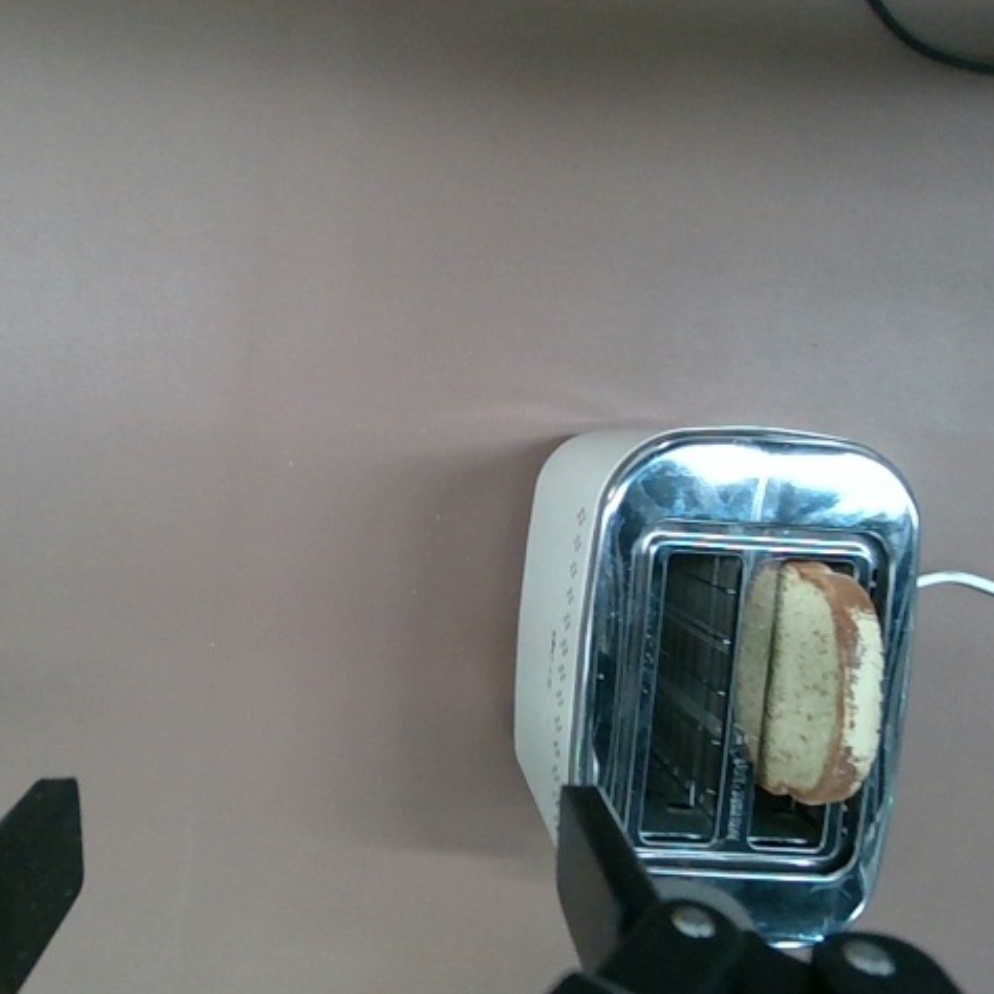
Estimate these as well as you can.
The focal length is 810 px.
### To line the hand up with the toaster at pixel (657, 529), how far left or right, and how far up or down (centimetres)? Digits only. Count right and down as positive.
13.7, -2.6

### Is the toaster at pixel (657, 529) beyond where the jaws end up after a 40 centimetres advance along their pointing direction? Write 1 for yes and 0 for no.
0

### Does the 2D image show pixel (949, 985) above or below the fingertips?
below

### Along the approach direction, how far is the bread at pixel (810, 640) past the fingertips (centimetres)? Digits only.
18.3

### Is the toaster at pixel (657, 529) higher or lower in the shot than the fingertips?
higher

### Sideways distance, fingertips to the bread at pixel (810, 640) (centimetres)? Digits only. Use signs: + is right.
19.9

